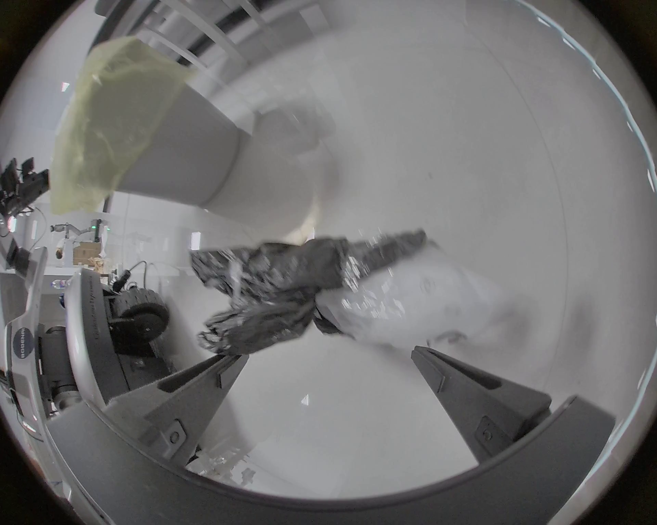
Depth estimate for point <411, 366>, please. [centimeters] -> 15.3 cm
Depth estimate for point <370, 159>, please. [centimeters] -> 17.1 cm
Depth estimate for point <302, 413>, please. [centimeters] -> 19.4 cm
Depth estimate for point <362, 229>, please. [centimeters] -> 17.4 cm
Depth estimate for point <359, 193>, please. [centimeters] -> 17.6 cm
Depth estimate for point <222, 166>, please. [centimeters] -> 24.3 cm
